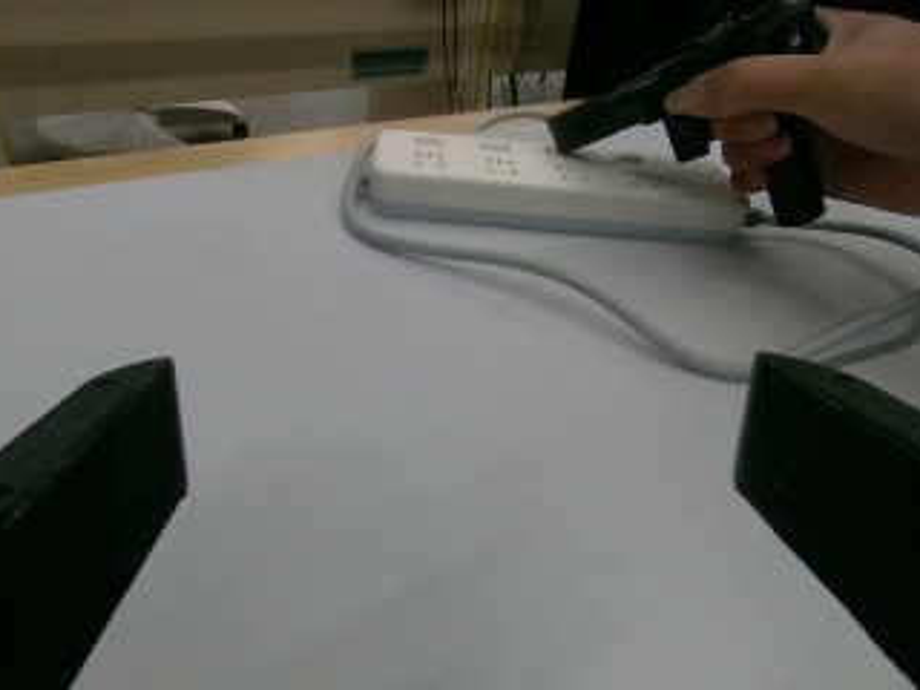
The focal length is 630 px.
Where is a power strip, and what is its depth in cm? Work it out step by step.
Position in the image: (455, 179)
Endpoints: (369, 171), (747, 203)
Size in the image = sqrt((747 - 369)**2 + (203 - 171)**2) = 379 px
Real size ~ 21.6 cm
Depth = focal length * real size / size in the image = 630 * 21.6 / 379 = 35.9 cm
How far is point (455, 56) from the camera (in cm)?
156.6
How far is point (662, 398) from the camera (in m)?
0.257
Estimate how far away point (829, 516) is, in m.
0.078
